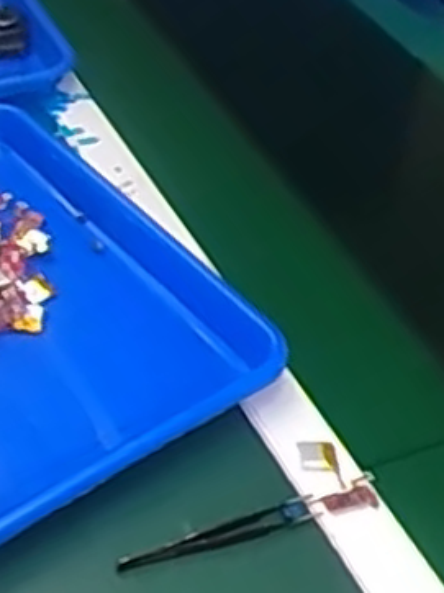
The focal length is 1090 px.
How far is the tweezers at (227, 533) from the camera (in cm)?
59.6
